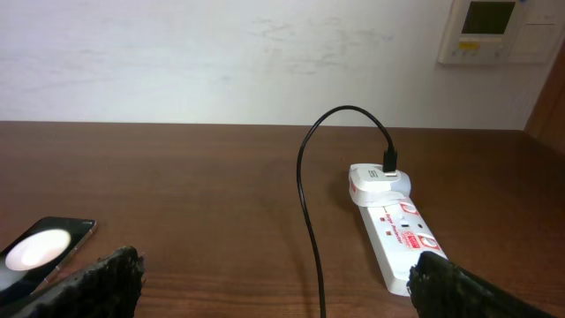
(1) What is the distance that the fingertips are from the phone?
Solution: Close to 332mm.
